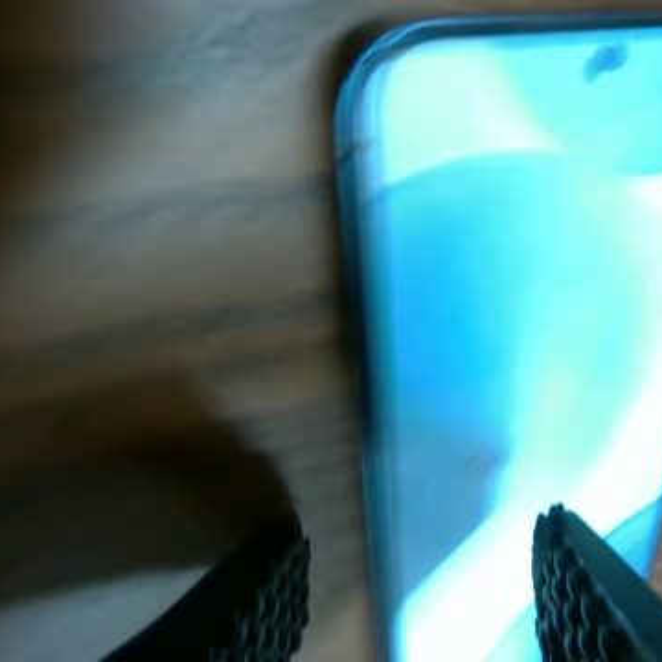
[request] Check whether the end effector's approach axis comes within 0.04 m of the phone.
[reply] No
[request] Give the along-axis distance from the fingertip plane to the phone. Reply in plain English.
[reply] About 0.017 m along the axis.
